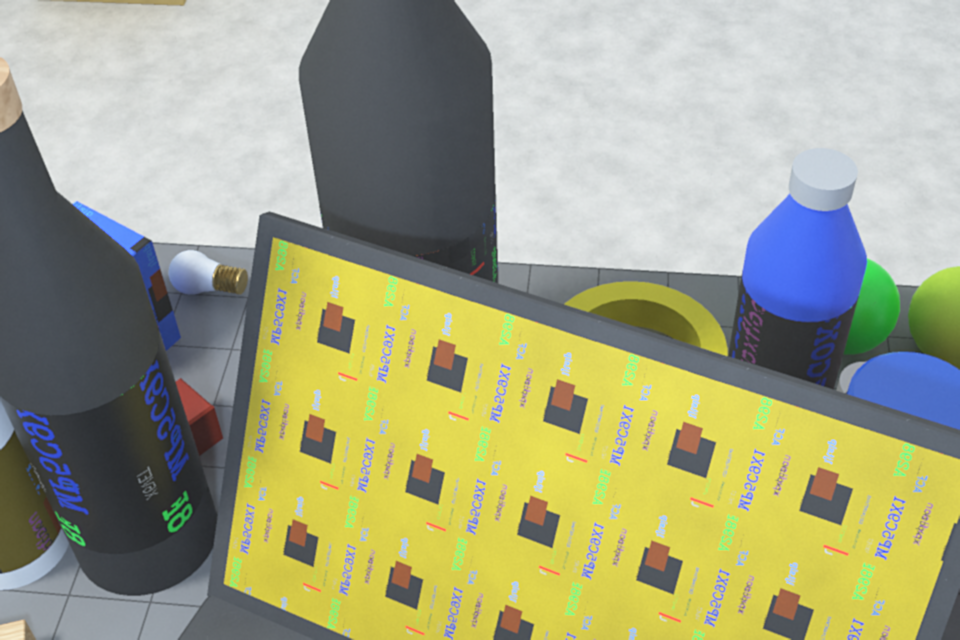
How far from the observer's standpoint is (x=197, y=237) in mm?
2142

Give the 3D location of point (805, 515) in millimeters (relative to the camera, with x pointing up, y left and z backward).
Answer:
(-79, -131, -519)

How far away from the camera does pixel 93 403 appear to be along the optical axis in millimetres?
557

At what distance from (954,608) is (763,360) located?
0.16m

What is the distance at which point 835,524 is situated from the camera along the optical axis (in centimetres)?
51.5

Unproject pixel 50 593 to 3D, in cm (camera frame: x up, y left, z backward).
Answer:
(-14.2, 22.3, -67.0)

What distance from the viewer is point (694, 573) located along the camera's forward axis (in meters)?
0.55

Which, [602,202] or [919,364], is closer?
[919,364]

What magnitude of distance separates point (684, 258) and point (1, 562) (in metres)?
1.55

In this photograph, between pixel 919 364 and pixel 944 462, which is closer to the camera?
pixel 944 462

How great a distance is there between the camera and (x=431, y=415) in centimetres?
57.6

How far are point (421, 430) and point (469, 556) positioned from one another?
62 millimetres

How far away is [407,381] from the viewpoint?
0.58m

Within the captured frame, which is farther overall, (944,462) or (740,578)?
(740,578)

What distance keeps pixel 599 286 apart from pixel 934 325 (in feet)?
0.63

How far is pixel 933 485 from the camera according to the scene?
0.50 metres

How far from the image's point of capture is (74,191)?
223.0cm
